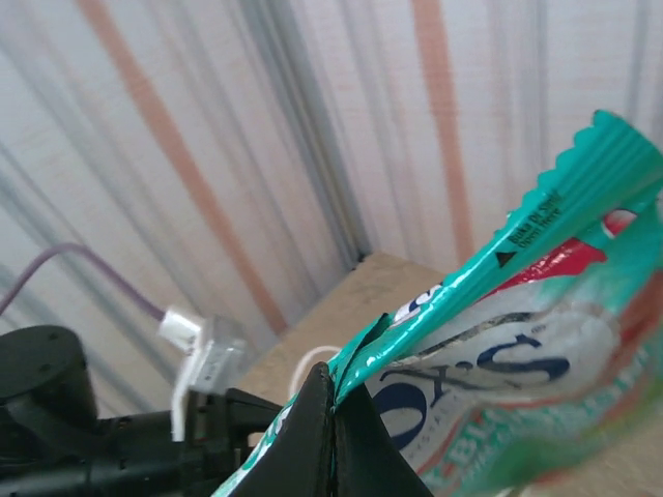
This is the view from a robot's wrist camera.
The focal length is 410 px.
[request] If I'm looking through this camera, how far away is the spot at (488, 87)? Measure in centimeters. Number only.
[reply] 51.5
[request] Give me the depth of the spot at (239, 396). Measure in centimeters. Number only.
[reply] 30.1
[request] For the spot at (319, 76) and the spot at (524, 155), which is farther from the camera?
[reply] spot at (319, 76)
[request] From where this photo was taken, how far away is the spot at (426, 256)? Measure in centimeters. Number only.
[reply] 83.2
[request] If I'm looking through this camera, how far away is the spot at (406, 111)? Measure in centimeters. Number only.
[reply] 63.5
[request] Can you estimate how far the spot at (319, 76) is from the spot at (435, 74)? Measure in centimeters. Number only.
[reply] 24.3
[request] Distance from the spot at (488, 87) to the spot at (406, 111)? Measure in centimeters. Number only.
[reply] 14.5
